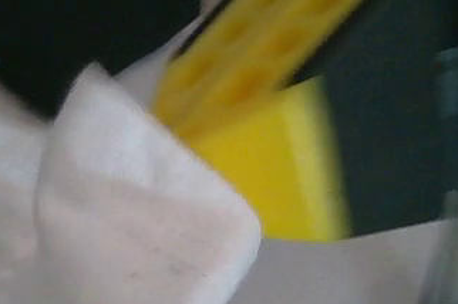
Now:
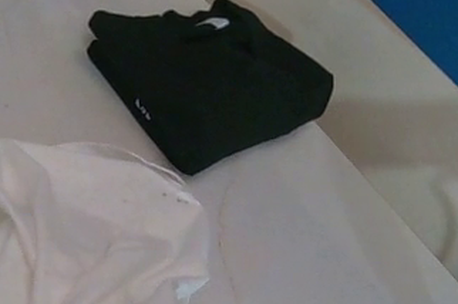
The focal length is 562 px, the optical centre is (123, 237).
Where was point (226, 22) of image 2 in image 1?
out of view
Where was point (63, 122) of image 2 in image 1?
out of view
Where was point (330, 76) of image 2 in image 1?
out of view
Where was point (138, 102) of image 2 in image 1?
out of view
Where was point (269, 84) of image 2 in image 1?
out of view
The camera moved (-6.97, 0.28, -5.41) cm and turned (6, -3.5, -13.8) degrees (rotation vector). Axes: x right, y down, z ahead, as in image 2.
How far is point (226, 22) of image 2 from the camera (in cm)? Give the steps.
In image 1: out of view, so can't triangulate
Estimated depth ≈ 58.7 cm
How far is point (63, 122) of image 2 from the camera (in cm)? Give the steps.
In image 1: out of view, so can't triangulate
Estimated depth ≈ 47.7 cm
